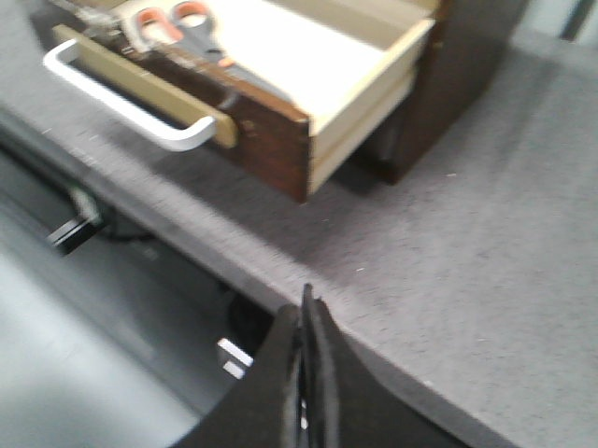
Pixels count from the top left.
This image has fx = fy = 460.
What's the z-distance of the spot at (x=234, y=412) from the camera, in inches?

2.7 in from the camera.

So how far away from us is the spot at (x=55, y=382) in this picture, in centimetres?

The camera is 122.9 cm from the spot at (x=55, y=382).

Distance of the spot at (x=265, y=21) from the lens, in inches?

I'd say 18.2 in.

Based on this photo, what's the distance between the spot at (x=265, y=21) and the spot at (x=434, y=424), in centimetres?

About 40.1 cm, straight-line.

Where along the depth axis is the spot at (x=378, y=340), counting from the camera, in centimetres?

It's 37.5 cm away.

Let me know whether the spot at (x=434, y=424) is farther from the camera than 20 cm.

yes

